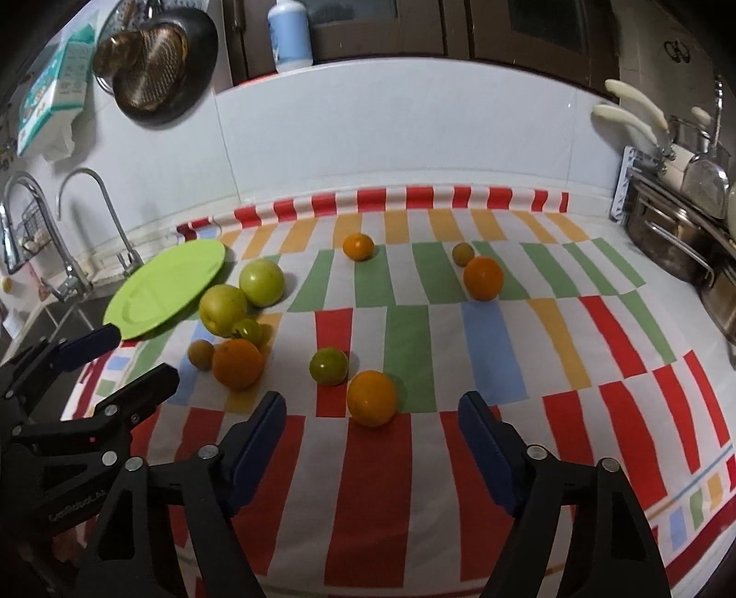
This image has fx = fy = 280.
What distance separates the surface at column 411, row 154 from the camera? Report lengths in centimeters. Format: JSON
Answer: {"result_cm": 38.1}
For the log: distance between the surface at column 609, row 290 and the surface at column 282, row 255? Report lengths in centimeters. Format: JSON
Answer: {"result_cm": 41.8}
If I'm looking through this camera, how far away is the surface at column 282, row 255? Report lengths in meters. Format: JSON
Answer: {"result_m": 0.353}
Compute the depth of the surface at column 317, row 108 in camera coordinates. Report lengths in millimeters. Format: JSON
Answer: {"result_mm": 327}
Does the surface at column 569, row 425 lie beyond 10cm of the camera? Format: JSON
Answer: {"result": true}
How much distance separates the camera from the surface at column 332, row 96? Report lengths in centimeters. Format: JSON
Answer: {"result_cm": 31.5}
